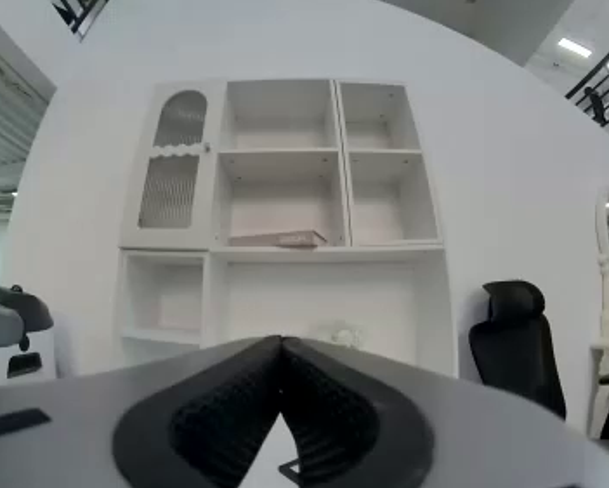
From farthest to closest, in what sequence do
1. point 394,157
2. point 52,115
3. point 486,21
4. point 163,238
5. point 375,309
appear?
1. point 486,21
2. point 52,115
3. point 375,309
4. point 394,157
5. point 163,238

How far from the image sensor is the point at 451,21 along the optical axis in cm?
344.5

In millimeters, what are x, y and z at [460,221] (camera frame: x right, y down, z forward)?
(672, -85, 1044)

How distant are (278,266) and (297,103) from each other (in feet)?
2.17

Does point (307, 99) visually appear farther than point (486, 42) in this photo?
No

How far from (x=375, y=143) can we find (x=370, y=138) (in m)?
0.03

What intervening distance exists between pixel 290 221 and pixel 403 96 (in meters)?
0.66

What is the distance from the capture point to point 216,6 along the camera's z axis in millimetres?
1313

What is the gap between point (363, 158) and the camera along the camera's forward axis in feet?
2.77

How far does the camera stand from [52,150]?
1.03 meters

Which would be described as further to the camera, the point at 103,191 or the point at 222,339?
the point at 103,191

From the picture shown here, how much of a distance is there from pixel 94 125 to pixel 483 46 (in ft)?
8.29

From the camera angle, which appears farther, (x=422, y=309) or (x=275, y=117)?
(x=275, y=117)

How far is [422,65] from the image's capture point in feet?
4.08

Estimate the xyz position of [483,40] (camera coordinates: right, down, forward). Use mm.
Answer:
(3354, -3575, 3458)

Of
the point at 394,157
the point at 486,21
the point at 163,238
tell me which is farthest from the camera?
the point at 486,21

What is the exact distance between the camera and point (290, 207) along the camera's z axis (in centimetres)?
100.6

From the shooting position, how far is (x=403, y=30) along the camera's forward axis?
4.315 ft

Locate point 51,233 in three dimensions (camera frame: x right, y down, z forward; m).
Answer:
(-1.208, -0.016, 0.946)

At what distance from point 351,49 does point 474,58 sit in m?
0.85

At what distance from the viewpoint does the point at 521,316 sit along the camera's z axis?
0.85m

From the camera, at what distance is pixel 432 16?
3438 millimetres

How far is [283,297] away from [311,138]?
670 millimetres
